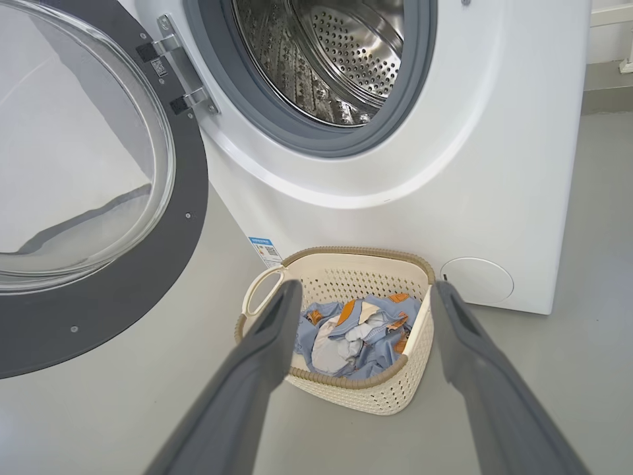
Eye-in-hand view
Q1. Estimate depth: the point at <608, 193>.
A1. Approx. 587 mm.

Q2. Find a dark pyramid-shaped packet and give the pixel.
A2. Not visible.

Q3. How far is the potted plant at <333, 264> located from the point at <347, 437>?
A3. Not in view.

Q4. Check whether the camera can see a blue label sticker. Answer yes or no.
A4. Yes.

